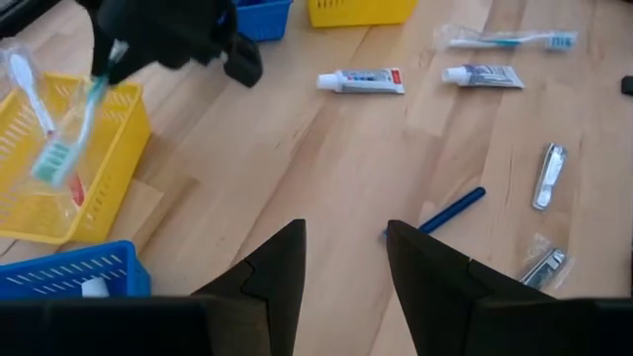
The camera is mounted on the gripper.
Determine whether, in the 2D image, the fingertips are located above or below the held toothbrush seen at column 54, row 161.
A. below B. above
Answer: A
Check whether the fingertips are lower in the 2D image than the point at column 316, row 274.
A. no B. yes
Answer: A
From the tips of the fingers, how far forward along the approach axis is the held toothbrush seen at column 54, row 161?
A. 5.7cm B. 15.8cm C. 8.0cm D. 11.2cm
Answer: B
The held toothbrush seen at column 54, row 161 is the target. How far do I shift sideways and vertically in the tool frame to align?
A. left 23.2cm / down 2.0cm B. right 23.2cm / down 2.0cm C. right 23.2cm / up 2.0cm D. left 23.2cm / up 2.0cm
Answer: A
